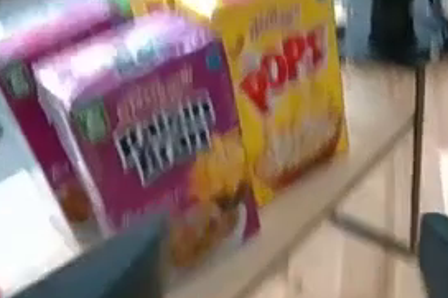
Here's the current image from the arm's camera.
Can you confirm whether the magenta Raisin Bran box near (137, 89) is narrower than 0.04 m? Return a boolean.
false
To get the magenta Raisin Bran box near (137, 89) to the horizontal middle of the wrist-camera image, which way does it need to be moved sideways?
right
